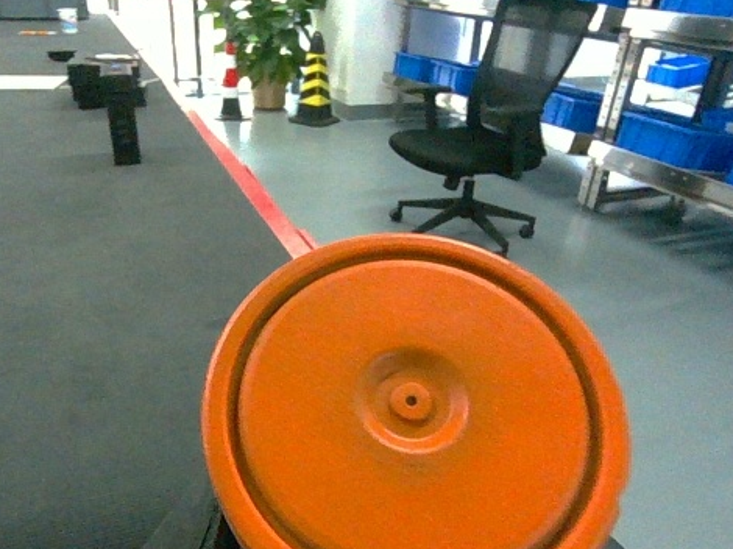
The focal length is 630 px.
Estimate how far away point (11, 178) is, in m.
0.901
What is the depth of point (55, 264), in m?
0.665
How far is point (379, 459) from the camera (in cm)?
6.4
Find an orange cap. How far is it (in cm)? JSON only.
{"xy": [415, 431], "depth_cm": 6.6}
